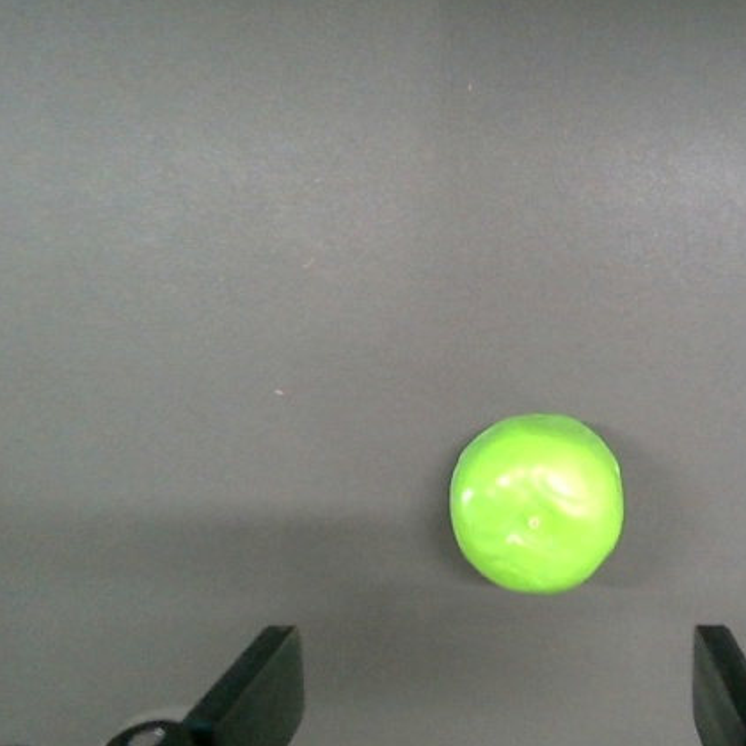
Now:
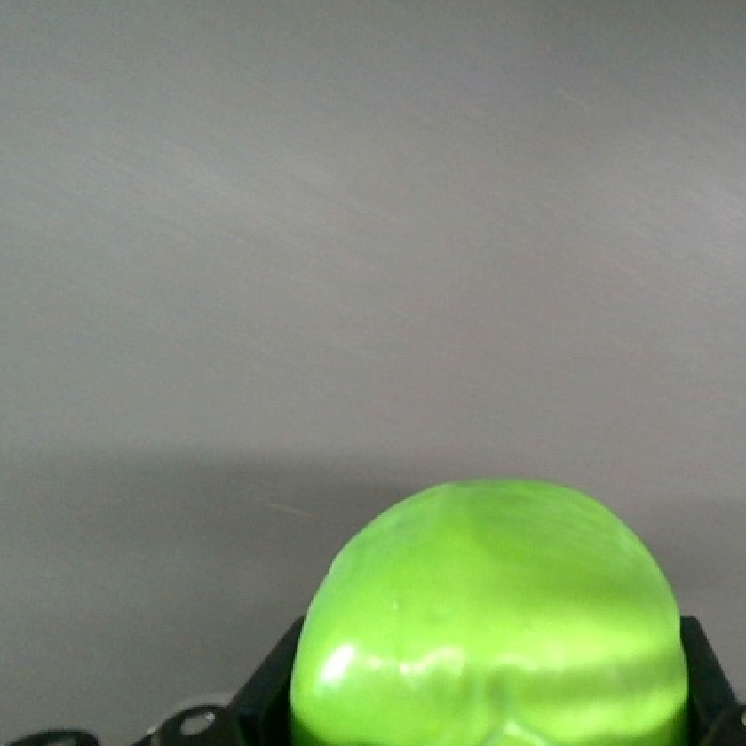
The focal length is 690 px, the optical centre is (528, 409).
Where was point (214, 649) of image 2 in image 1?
[199, 493]
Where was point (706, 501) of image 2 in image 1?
[558, 370]
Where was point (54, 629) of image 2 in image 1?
[83, 481]
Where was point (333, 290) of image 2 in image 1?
[278, 222]
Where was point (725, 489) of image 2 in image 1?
[572, 361]
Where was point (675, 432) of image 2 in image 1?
[533, 319]
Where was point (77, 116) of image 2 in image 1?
[93, 102]
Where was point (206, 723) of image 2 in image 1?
on the gripper
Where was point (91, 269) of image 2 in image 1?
[105, 212]
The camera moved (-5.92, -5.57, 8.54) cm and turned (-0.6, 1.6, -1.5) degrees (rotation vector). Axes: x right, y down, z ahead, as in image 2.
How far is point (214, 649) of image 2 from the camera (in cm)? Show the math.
Same point in image 1: (199, 493)
Lens distortion: small
Corrected for the turn = (199, 493) rotated by (0.6, -1.6, 1.5) degrees = (173, 478)
Shift in y = 478 − 649 = -171 px
Pixels from centre = 478 − 409 = 69 px
Depth = (focal length × move down − pixels from centre × move ahead) / shift = (690 × (-5.57) − 69 × 8.54) / (-171) = (-3843.3 − 589.26) / (-171) = -4432.56 / (-171) = 25.9 cm
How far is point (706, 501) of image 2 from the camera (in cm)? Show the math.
Same point in image 1: (558, 370)
Lens distortion: small
Corrected for the turn = (558, 370) rotated by (0.6, -1.6, 1.5) degrees = (540, 363)
Shift in x = 540 − 706 = -166 px
Pixels from centre = 540 − 528 = 12 px
Depth = (focal length × move right − pixels from centre × move ahead) / shift = (690 × (-5.92) − 12 × 8.54) / (-166) = (-4084.8 − 102.48) / (-166) = -4187.28 / (-166) = 25.2 cm
